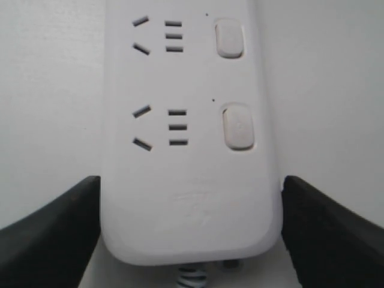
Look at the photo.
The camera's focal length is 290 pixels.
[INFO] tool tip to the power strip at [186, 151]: 0.024 metres
